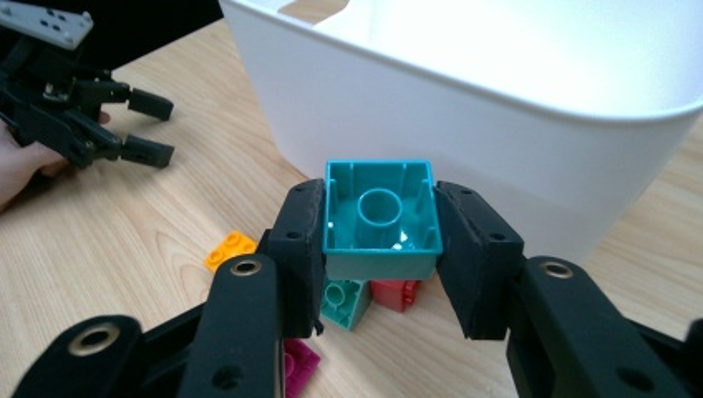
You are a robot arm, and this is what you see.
- what depth is the surface at 569,226 at
Report lengths in m.
- 0.138 m
- Where along the depth axis is the surface at 519,362, counting from the camera (m)?
- 0.069 m
- Out of the surface at 541,87 and the surface at 533,272, which one is the farther away?
- the surface at 541,87
- What's the depth to the surface at 249,184 (m)?
- 0.311 m
- Estimate how far from the lens the surface at 166,246 is. Report lengths in m.
- 0.279 m
- how far is the surface at 533,272 from the surface at 541,87 in real life
Report lengths in m.
- 0.261 m
- Work out how far the surface at 249,184 is from the surface at 166,246. Report lengths in m.
- 0.081 m
